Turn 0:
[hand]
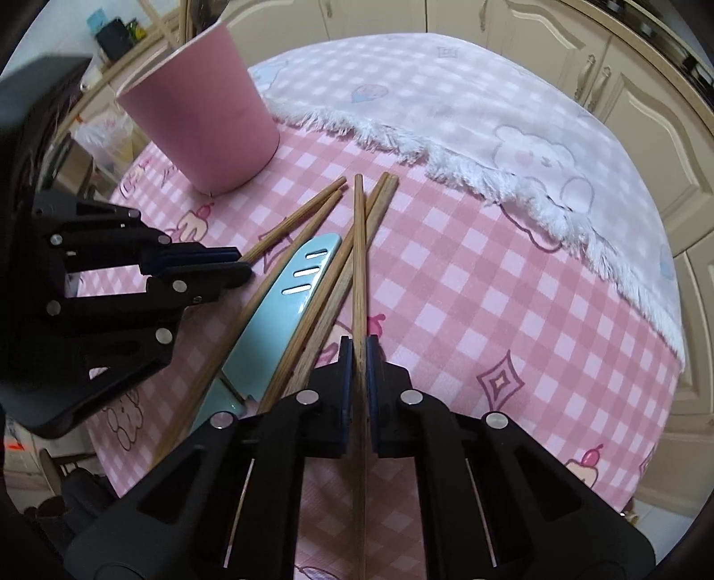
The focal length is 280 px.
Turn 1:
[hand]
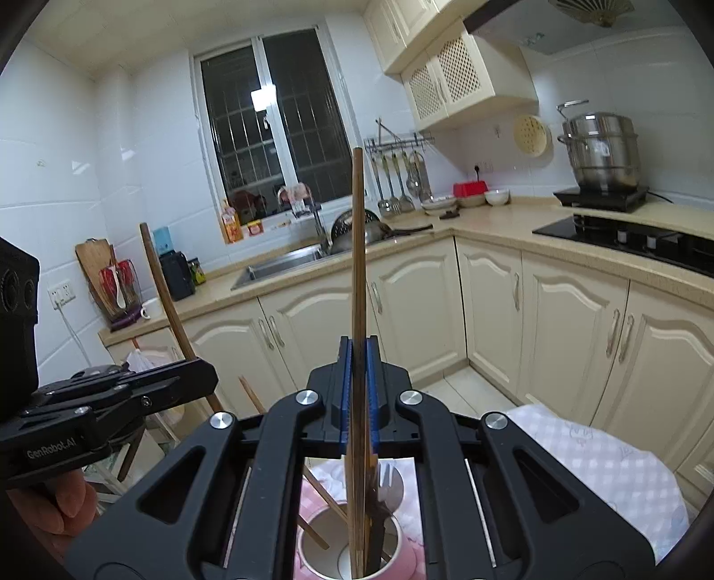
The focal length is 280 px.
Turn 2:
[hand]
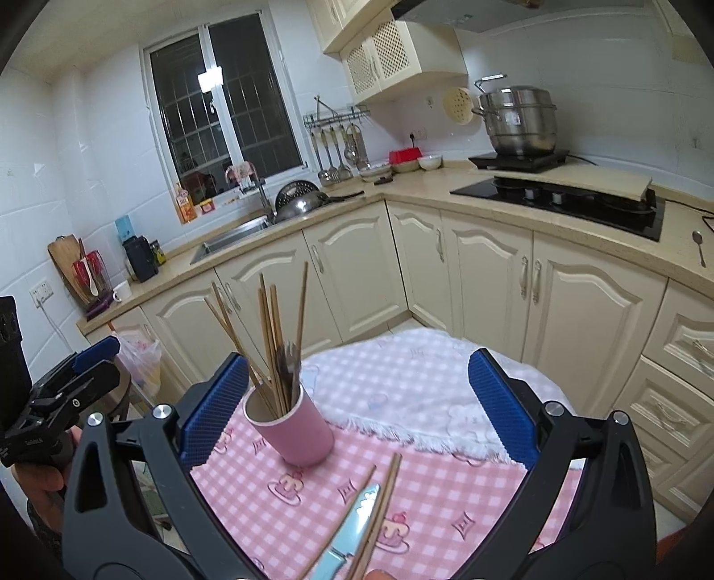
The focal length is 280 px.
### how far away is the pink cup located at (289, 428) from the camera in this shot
26.4 cm

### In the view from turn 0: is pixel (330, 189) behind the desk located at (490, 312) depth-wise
yep

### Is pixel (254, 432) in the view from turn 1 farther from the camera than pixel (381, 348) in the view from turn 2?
nope

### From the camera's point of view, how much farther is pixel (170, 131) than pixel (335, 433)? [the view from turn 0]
4.7 cm

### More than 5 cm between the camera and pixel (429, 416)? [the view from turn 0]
yep

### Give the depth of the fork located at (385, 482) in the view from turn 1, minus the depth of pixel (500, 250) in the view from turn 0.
2.3 cm

